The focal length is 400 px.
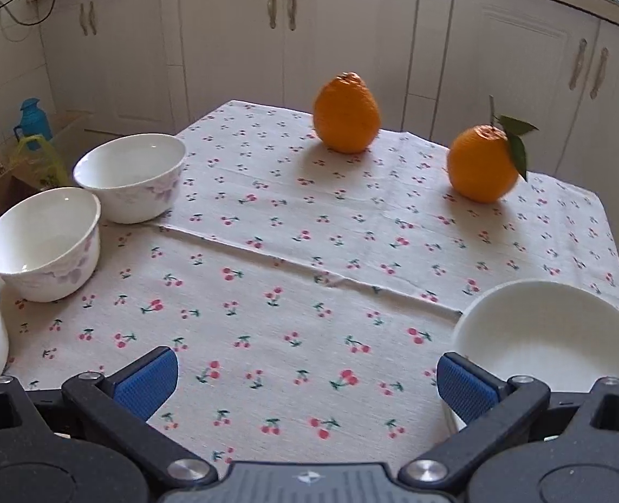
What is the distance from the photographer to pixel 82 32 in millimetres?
1273

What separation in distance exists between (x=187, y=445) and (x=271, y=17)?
114.0 cm

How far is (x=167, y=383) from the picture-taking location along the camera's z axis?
12.4cm

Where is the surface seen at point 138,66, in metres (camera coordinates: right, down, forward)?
(-0.635, -0.693, 1.300)

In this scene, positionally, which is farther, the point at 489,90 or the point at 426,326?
the point at 489,90

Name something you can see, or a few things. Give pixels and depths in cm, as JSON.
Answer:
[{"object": "cherry-print cloth", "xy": [295, 311], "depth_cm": 29.2}]

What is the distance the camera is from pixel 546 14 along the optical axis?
73.2cm

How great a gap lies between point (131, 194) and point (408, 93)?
919 millimetres

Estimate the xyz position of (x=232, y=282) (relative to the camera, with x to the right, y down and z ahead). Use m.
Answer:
(-0.060, 0.024, 0.311)

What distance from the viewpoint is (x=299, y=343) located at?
0.888ft

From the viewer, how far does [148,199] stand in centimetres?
33.0

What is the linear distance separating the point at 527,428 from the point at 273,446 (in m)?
0.17

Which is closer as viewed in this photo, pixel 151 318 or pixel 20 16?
pixel 151 318

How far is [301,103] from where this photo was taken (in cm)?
117.6

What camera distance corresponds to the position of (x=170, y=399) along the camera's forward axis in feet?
0.76

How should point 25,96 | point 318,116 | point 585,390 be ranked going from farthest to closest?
point 25,96 > point 318,116 > point 585,390

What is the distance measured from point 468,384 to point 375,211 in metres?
0.29

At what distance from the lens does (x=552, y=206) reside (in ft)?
1.36
